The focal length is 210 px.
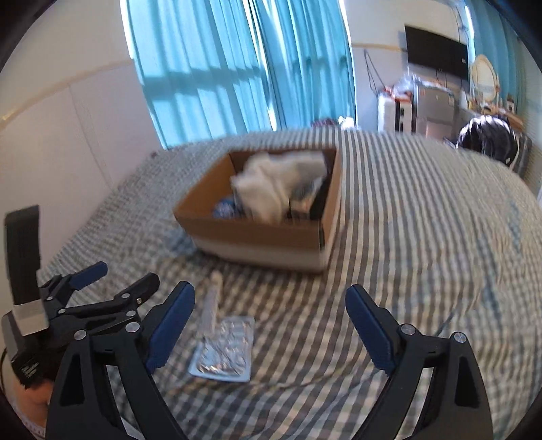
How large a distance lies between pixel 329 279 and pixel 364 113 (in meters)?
2.109

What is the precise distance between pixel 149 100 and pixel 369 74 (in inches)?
74.87

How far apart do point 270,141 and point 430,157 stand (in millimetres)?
463

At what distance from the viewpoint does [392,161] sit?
42.1 cm

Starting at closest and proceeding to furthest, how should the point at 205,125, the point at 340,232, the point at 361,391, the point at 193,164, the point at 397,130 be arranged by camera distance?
the point at 361,391 → the point at 340,232 → the point at 193,164 → the point at 205,125 → the point at 397,130

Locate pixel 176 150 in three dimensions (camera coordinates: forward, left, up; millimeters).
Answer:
(747, 383, 312)

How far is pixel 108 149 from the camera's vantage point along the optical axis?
1.815ft

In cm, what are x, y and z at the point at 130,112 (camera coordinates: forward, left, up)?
(60.3, 56.1, 46.2)

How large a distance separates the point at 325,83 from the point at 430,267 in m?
2.235

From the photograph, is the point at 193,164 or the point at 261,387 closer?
the point at 261,387

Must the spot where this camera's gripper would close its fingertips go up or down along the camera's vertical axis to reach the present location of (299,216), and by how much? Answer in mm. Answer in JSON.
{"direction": "up", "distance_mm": 51}

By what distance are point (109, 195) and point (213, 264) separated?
1.900 feet

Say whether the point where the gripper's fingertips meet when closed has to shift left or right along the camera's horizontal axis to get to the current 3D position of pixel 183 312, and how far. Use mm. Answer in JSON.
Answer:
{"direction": "left", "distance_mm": 44}

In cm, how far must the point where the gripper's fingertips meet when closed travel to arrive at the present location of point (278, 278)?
17.5

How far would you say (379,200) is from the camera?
35.8 cm

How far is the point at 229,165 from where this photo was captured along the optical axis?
385 mm

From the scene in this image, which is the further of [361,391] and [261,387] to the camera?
[261,387]

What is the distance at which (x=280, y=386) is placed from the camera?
0.184m

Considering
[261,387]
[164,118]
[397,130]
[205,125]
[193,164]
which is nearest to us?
[261,387]

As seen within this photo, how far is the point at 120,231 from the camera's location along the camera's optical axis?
0.460 m

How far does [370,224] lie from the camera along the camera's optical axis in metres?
0.327

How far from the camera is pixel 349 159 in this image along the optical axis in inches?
18.21

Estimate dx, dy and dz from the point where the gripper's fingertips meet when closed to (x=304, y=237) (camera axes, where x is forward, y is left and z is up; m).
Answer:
(0.093, -0.034, 0.026)

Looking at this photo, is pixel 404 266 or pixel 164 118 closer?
pixel 404 266

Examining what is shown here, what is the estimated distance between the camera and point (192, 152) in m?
0.693

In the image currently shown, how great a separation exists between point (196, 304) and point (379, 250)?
287 millimetres

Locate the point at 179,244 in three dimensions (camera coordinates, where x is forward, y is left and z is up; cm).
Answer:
(35.4, 16.6, -3.1)
